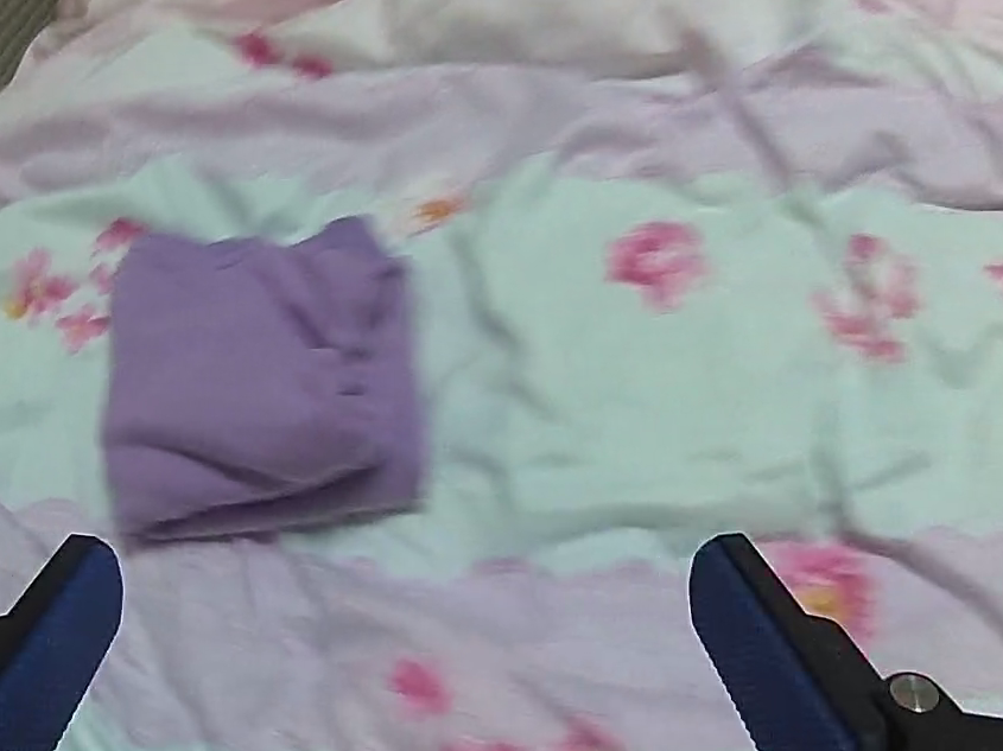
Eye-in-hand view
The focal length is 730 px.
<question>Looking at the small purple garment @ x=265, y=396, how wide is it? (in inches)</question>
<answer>It's about 6.3 inches across.</answer>
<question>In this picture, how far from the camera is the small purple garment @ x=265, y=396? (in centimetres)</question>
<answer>33.8 centimetres from the camera.</answer>
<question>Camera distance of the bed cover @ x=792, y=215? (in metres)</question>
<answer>It's 0.450 metres away.</answer>
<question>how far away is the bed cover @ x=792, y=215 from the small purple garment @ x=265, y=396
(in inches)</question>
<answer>About 14.5 inches.</answer>
